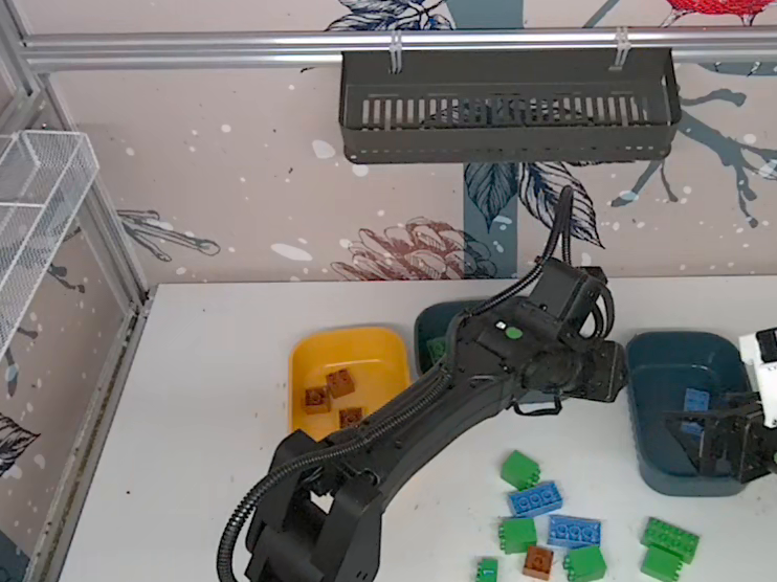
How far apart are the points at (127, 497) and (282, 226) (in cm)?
47.0
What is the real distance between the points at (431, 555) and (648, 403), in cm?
38.4
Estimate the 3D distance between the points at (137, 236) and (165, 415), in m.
0.319
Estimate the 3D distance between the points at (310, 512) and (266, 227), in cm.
72.5
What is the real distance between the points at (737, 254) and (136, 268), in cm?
99.3
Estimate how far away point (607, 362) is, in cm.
82.9
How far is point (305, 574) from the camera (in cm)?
57.0
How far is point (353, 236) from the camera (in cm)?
123.0
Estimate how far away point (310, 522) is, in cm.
58.9
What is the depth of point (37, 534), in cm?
101.4
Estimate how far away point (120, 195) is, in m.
1.161
